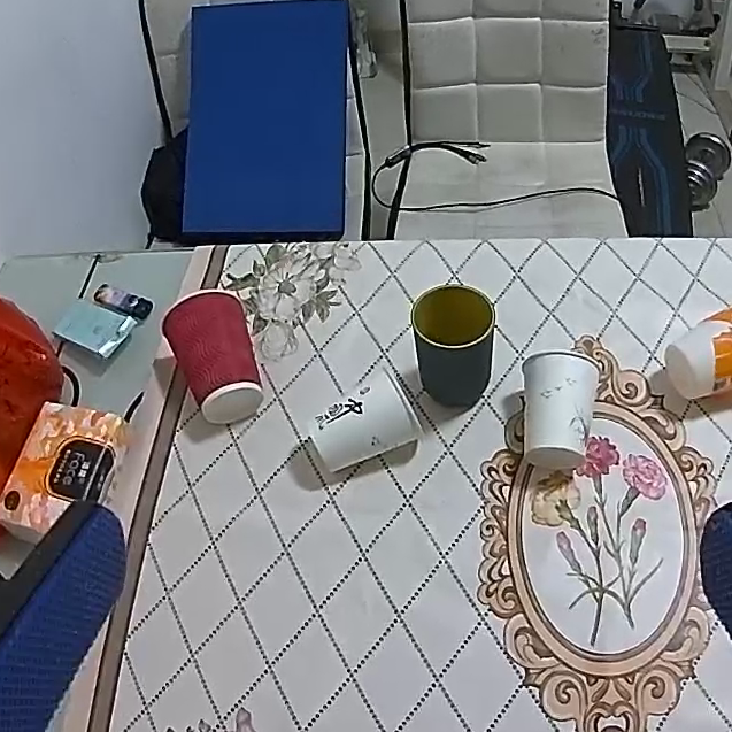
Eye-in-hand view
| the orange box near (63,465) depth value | 0.571 m. |
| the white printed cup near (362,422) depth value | 0.582 m. |
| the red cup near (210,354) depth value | 0.627 m. |
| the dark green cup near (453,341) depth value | 0.630 m. |
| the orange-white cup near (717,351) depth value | 0.588 m. |
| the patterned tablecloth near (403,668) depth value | 0.494 m. |
